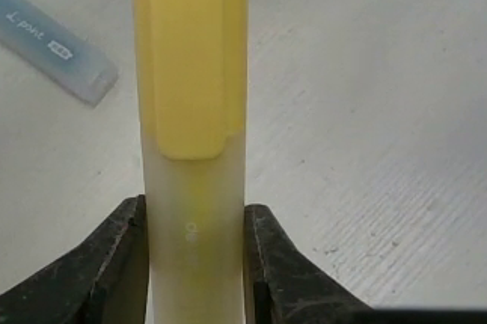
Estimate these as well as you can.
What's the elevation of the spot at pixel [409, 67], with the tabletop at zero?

0.000 m

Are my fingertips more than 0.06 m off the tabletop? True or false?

true

